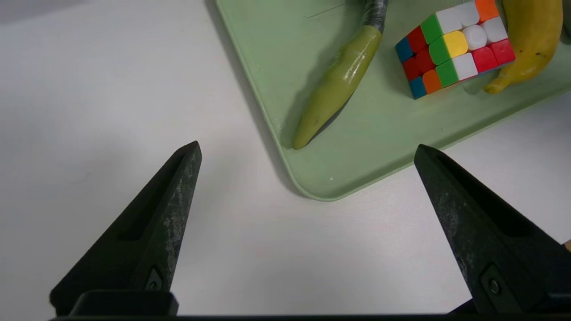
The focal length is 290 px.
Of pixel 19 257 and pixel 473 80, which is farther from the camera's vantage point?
pixel 473 80

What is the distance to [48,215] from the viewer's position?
21.2 centimetres

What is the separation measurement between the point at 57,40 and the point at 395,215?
0.31 metres

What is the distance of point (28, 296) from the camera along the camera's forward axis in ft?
0.68

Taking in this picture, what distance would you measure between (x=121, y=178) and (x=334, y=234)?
7.04 inches

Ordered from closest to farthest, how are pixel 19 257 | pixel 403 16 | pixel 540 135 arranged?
pixel 19 257 → pixel 403 16 → pixel 540 135

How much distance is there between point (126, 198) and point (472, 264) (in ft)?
0.74

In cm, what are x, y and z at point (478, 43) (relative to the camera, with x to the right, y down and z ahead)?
(14.6, -8.9, 21.5)

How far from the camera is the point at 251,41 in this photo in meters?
0.24

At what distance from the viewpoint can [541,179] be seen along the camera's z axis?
28.8 centimetres

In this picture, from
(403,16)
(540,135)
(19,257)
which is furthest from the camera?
(540,135)

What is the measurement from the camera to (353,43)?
228mm

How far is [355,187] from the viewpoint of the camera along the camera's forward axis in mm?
247

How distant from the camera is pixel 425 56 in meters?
0.23

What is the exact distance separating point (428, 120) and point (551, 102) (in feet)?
0.48

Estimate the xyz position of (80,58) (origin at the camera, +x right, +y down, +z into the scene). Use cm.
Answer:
(-16.0, -8.1, 22.2)

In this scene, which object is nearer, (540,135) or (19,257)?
(19,257)

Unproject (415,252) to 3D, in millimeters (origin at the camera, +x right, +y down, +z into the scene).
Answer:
(118, 82, 260)

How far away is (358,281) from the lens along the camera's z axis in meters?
0.25

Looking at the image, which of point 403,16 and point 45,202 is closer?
point 45,202

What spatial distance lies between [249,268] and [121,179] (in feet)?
0.40

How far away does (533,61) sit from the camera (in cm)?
25.4

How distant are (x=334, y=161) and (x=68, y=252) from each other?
21.8cm
